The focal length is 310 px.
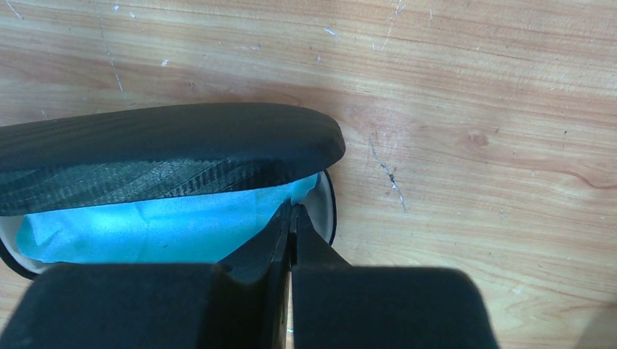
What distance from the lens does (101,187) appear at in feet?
0.313

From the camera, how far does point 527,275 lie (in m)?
0.159

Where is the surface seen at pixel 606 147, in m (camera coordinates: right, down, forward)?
(0.134, -0.011, 0.138)

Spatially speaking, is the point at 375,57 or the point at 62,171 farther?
the point at 375,57

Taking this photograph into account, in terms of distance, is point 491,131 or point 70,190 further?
point 491,131

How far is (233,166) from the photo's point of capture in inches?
3.78

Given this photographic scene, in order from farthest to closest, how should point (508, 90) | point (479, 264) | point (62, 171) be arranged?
1. point (479, 264)
2. point (508, 90)
3. point (62, 171)

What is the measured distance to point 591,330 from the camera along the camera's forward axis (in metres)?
0.165

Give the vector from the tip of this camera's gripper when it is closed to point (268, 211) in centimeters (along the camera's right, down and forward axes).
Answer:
(-1.1, -0.2, -0.3)

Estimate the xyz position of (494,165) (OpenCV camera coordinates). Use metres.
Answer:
(0.088, -0.003, 0.144)

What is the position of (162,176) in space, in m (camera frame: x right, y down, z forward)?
(-0.044, 0.001, 0.096)

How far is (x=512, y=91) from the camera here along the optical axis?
135 mm

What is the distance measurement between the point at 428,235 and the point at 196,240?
0.113 metres

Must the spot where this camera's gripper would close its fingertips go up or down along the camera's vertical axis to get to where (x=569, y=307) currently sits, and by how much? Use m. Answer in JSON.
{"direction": "down", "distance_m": 0.051}

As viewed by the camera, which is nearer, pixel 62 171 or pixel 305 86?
pixel 62 171

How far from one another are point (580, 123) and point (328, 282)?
16.1cm

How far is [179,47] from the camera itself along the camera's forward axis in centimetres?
13.9

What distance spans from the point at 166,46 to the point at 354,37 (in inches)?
3.28

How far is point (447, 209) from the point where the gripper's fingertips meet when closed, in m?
0.075

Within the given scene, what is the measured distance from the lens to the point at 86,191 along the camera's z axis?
96 millimetres

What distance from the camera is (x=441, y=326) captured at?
0.097 ft

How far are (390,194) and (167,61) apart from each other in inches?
4.75

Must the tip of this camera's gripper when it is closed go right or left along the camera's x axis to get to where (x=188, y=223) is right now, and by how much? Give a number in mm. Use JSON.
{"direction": "left", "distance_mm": 48}

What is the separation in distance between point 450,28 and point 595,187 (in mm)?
101

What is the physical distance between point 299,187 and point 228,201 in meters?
0.033

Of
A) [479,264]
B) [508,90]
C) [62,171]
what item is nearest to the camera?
[62,171]

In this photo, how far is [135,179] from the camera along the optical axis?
0.313ft
